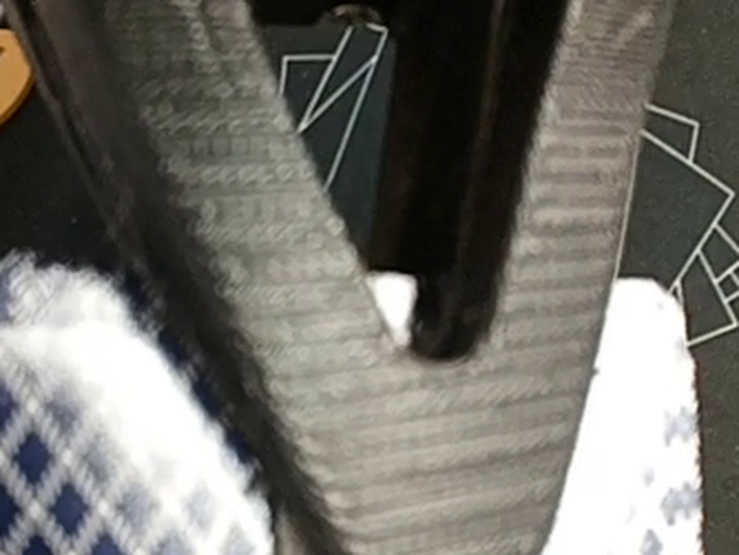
Of the two, the spot at pixel (51,405) and the spot at pixel (702,469), which one is farther back?

the spot at pixel (702,469)

Measure the spot at pixel (5,180) to the spot at pixel (691,346), straight line. Round it. Say it as you would aloud.

twenty-two centimetres

From where the camera stands, is the spot at pixel (680,213) or the spot at pixel (222,449) closer?

the spot at pixel (222,449)

which is nearer, the spot at pixel (691,346) or the spot at pixel (5,180)

the spot at pixel (691,346)

What is the depth value of the spot at pixel (724,142)? Round it. Say it as you would aloud.

twenty-two centimetres

Length of the straight line joining the spot at pixel (51,405) and the spot at pixel (680,213)? Round it. Say it as you would aloud.

twenty centimetres

